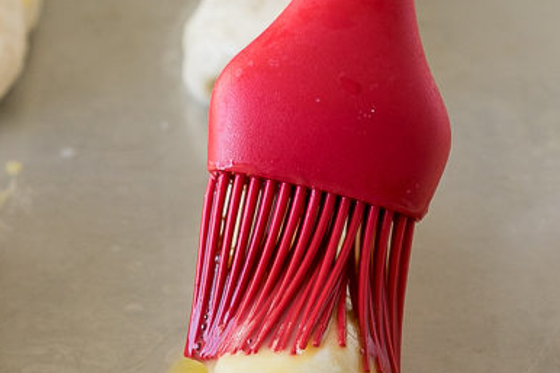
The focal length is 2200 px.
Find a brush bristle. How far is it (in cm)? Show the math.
Pixel: (296, 270)
Edge pixels: (198, 259), (404, 288)
Size in pixels = √((404 − 198)² + (288 − 259)²) = 208 px
Physical size ≈ 4.1 cm
Depth = focal length × physical size ÷ size in pixels = 2200 × 4.1 ÷ 208 = 43.4 cm
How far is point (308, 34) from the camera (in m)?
0.442
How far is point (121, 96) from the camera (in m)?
0.556
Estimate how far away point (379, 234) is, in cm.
43.8
